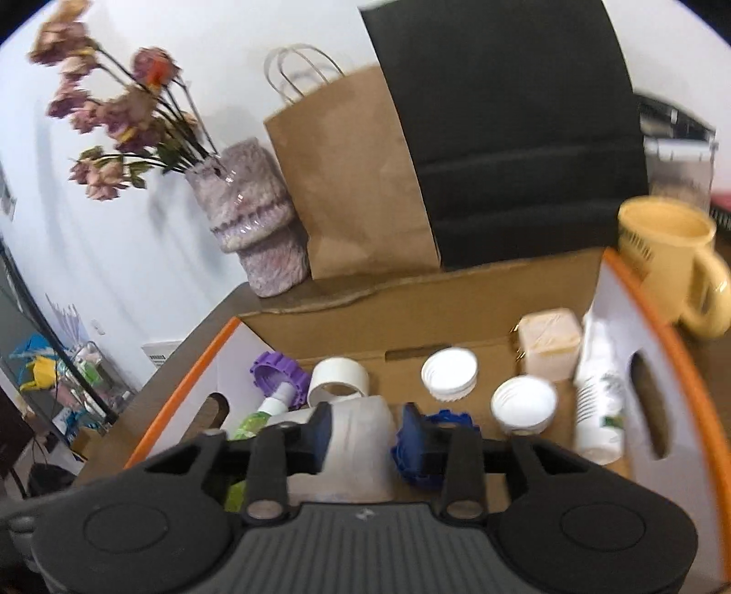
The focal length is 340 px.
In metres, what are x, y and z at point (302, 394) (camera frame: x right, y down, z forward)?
(-0.052, 0.052, 0.271)

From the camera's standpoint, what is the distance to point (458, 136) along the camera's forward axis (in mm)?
295

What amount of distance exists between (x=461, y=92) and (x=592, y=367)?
275 millimetres

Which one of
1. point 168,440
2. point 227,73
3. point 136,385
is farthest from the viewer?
point 136,385

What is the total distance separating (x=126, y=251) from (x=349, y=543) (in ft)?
3.44

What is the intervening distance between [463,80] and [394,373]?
0.29 m

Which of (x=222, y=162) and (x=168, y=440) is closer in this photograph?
(x=168, y=440)

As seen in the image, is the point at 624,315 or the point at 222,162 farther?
the point at 222,162

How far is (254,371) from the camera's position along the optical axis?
27.0 centimetres

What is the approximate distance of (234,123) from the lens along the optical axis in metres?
0.46

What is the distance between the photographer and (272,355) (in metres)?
0.27

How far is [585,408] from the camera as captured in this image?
0.517ft

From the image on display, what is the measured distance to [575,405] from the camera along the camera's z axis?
187mm

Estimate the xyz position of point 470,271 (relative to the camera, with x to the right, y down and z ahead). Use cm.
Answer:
(7.6, -4.2, 23.7)

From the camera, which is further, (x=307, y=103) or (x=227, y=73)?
(x=227, y=73)

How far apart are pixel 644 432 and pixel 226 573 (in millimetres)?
194

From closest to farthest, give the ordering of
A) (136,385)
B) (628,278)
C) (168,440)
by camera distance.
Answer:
(628,278) < (168,440) < (136,385)

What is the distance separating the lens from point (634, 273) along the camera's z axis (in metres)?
0.21

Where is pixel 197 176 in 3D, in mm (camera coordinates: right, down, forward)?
(-240, -218, 405)

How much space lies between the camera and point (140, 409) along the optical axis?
393mm

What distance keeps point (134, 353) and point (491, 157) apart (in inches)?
57.50

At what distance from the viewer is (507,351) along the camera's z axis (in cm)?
25.2

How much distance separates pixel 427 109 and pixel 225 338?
0.30 m
